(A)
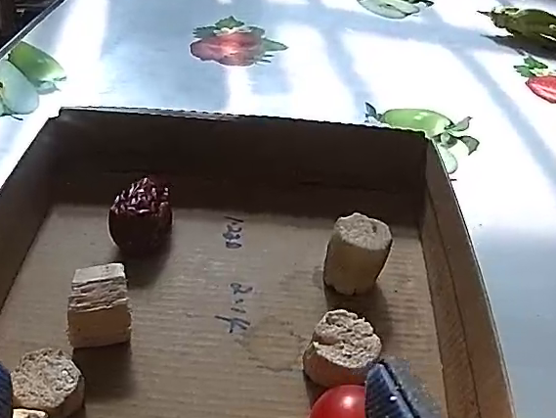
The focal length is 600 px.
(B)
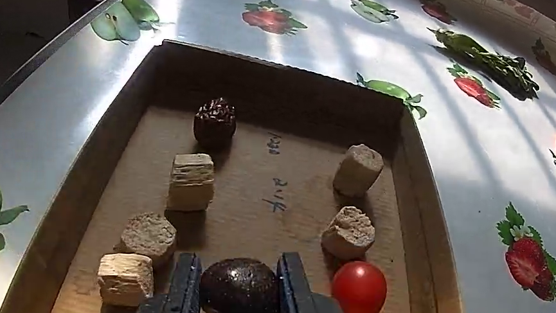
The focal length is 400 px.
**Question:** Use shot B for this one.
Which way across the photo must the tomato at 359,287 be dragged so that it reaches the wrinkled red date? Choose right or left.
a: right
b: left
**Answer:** b

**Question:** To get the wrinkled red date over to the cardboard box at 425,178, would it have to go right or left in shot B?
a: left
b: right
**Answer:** b

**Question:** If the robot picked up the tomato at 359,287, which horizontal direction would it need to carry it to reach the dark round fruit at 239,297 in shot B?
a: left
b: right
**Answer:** a

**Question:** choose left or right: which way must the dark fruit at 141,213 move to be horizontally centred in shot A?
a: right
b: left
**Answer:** a

